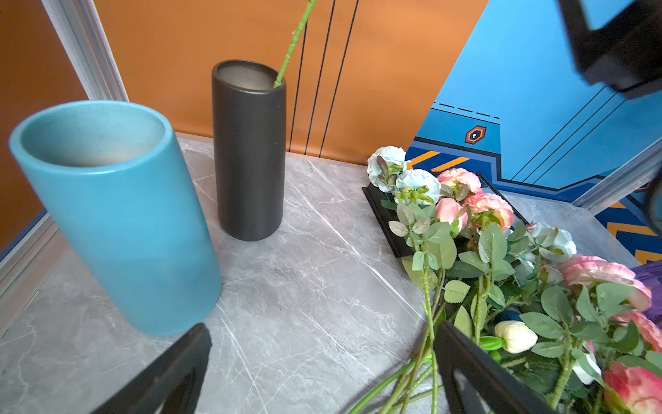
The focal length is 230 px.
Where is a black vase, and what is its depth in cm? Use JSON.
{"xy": [247, 102], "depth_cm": 21.2}
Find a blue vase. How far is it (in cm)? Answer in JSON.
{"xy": [97, 153], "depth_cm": 15.8}
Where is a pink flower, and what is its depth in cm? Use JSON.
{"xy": [483, 201], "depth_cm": 39.2}
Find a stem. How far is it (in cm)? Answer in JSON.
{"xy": [279, 81], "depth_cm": 22.2}
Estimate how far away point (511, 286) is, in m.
0.35
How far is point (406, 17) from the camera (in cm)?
37.4
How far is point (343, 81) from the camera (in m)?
0.44
